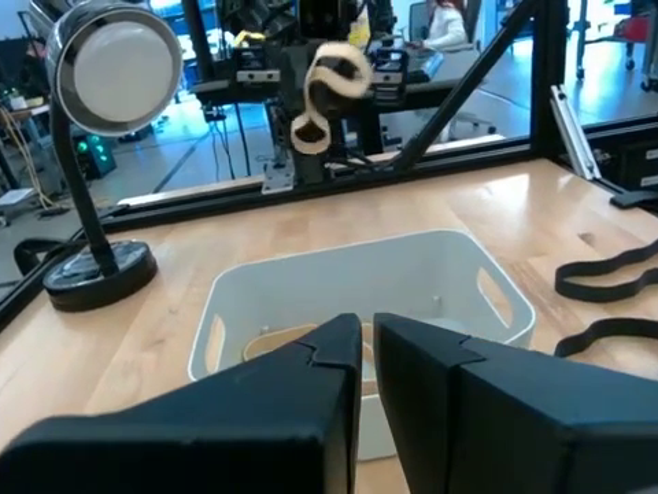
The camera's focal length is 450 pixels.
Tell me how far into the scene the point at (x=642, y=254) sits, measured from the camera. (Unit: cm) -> Approx. 40.6 cm.
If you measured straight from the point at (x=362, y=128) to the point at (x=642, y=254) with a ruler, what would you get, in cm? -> Approx. 87.7 cm.
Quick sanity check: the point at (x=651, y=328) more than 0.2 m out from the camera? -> Yes.
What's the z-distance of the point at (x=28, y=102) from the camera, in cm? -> Approx. 360.1 cm.
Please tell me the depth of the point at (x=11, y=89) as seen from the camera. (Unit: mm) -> Approx. 3555 mm.
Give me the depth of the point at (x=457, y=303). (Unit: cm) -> Approx. 35.4 cm.
